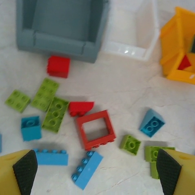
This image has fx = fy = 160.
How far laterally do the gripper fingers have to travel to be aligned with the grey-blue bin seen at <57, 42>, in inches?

Left by 2.8 in.

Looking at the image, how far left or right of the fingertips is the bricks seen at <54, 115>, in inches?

Left by 3.0 in.

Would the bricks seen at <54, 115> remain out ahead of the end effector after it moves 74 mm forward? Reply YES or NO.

YES.

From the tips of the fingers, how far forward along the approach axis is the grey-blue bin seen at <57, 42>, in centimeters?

24.4 cm.

